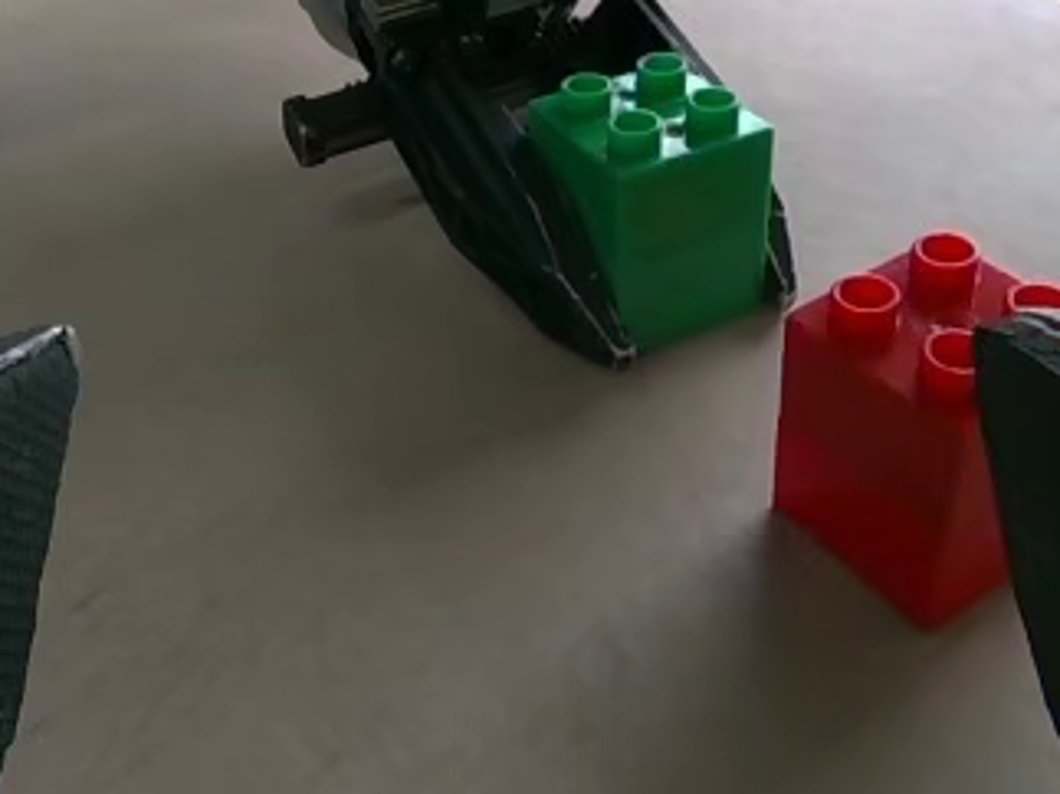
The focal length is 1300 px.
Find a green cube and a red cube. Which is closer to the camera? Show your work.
Green cube: pixel (661, 208), depth ≈ 21.5 cm
Red cube: pixel (904, 454), depth ≈ 16.8 cm
Depths: 16.8 < 21.5
Closer: red cube
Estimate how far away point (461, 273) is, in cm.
25.4
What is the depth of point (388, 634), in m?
0.18
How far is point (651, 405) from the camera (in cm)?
21.7
